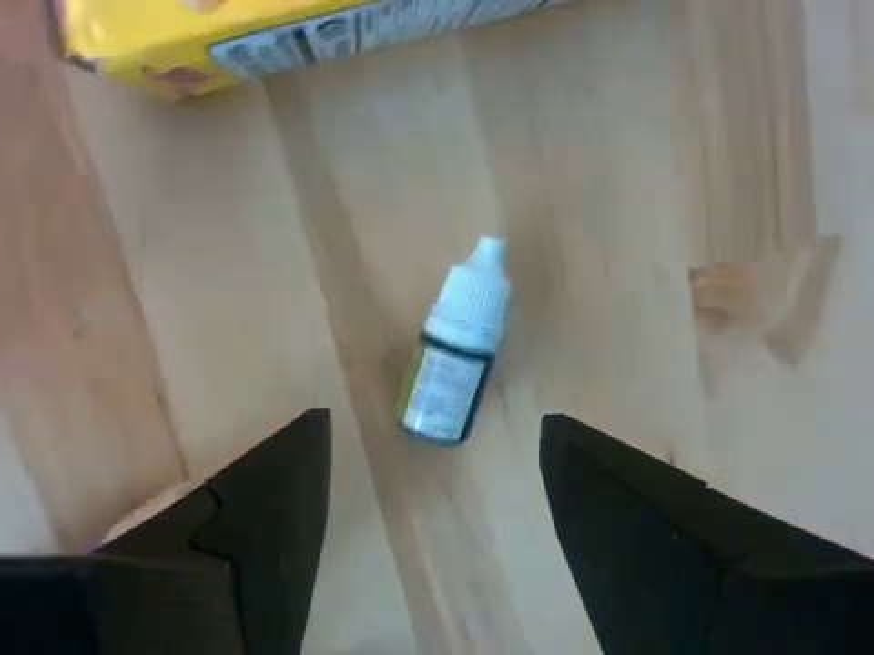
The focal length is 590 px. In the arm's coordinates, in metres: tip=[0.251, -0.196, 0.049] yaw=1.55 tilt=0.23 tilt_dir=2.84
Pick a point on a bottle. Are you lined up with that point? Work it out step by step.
Bottle: at (461, 335)
Spot straight below the gripper: (421, 403)
Offset right in the picture ≈ 0.009 m
Offset up in the picture ≈ 0.015 m
Picture right, in the arm's axes = (cos(yaw), sin(yaw)) = (cos(1.55), sin(1.55)) = (0.021, 1.000)
Picture up, in the arm's axes = (-sin(yaw), cos(yaw)) = (-1.000, 0.021)
Move = offset right × picture right + offset up × picture up = 0.009 × (0.021, 1.000) + 0.015 × (-1.000, 0.021) = (-0.015, 0.009) m
New position = tip + move = (0.251, -0.196) + (-0.015, 0.009) = (0.236, -0.187) m
Length of the move = √((-0.015)² + 0.009²) = 0.017 m
Lined up (within 0.02 m)? 0.017 < 0.02, so yes
